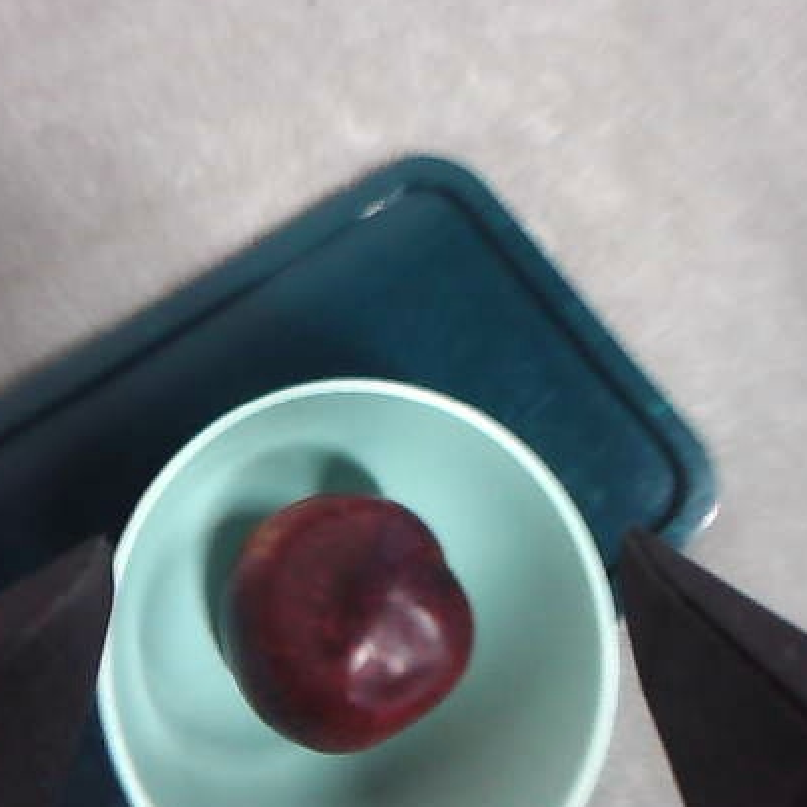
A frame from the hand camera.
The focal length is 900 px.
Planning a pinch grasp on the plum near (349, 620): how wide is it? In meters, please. Somewhere near 0.058 meters.
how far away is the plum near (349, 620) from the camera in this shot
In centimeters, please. I'd estimate 21.1 centimeters.
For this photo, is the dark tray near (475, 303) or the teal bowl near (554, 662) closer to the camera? That would be the teal bowl.
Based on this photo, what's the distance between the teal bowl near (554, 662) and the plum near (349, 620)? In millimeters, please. Estimated: 58 millimeters.
